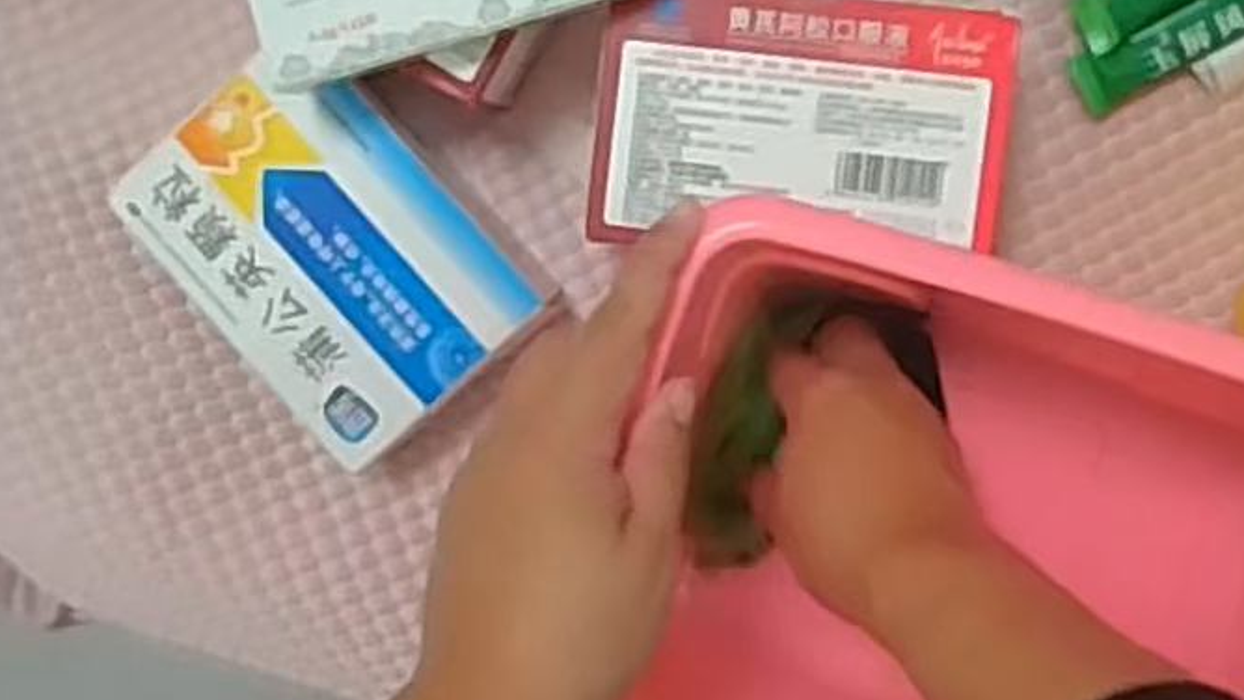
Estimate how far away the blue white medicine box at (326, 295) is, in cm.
52.7
